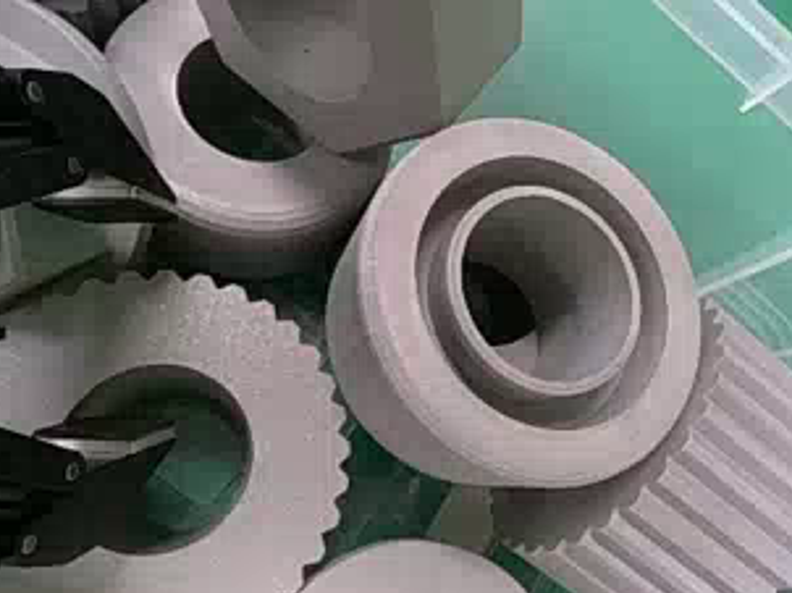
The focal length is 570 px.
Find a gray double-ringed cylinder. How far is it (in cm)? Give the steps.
Pixel: (541, 413)
Edges: (514, 122), (514, 486)
Size in the image = 486 - 122 = 364 px
Physical size ~ 9.6 cm
Depth = focal length * physical size / size in the image = 570 * 9.6 / 364 = 15.0 cm
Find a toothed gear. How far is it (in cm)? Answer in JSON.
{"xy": [677, 544], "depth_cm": 14.4}
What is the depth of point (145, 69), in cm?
17.7
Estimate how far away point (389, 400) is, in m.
0.137
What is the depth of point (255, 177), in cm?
17.8
